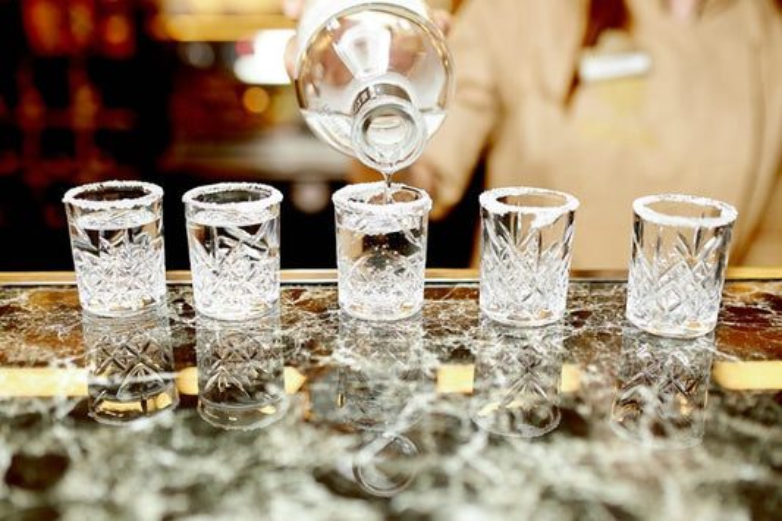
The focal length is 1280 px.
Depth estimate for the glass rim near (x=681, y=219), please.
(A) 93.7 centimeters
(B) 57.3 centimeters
B
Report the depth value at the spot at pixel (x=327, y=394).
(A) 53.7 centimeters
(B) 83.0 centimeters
A
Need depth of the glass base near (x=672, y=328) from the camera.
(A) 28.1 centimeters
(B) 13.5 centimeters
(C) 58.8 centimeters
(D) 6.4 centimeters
C
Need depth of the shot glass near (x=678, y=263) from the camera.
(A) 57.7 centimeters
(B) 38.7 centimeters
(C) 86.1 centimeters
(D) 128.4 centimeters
A
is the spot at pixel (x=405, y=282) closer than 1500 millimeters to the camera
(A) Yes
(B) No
A
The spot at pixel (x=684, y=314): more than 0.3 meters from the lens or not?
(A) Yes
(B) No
A
